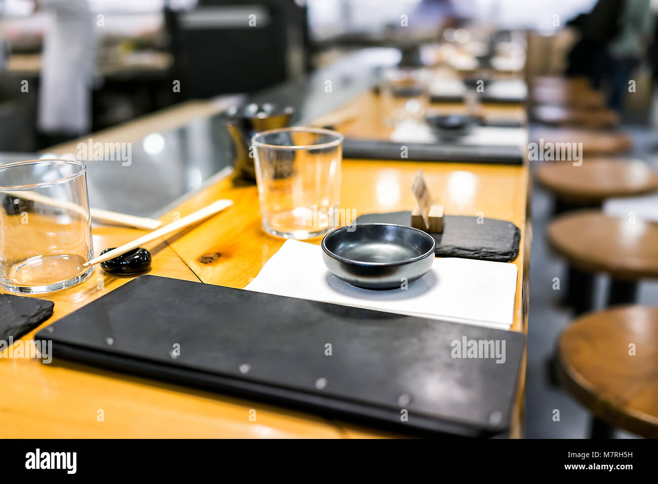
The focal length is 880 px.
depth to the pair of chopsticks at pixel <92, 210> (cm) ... 81.6
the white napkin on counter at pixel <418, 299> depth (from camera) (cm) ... 62.8
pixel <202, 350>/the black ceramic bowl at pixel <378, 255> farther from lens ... black ceramic bowl at pixel <378, 255>
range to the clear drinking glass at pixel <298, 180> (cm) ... 77.0
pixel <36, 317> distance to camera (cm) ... 62.2
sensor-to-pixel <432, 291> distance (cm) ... 64.1
